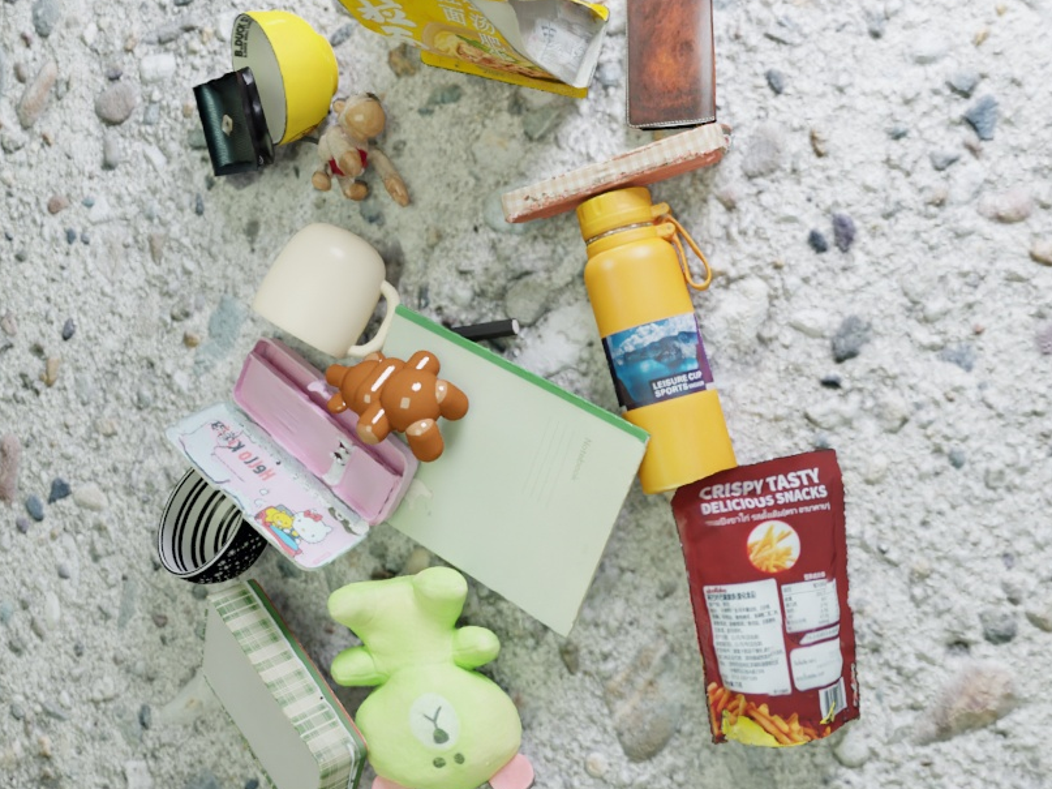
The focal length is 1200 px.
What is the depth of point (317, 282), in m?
0.989
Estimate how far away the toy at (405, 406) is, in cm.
98.3
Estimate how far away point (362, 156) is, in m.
1.010
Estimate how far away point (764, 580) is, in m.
0.859
